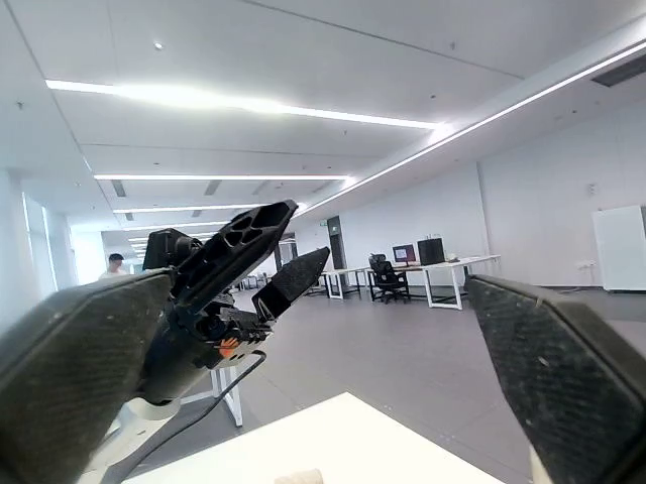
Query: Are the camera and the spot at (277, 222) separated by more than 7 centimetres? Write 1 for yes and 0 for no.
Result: 1
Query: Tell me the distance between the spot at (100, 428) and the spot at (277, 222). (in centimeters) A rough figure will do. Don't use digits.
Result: twelve centimetres
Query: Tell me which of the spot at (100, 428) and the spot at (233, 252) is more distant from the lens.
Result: the spot at (233, 252)
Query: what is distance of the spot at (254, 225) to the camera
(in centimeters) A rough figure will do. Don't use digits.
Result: seventeen centimetres
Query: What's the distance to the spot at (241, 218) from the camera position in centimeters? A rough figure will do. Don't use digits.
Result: seventeen centimetres
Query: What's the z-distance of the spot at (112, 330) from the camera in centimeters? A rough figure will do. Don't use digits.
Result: seven centimetres
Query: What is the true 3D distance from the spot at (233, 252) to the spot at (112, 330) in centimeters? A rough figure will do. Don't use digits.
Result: ten centimetres
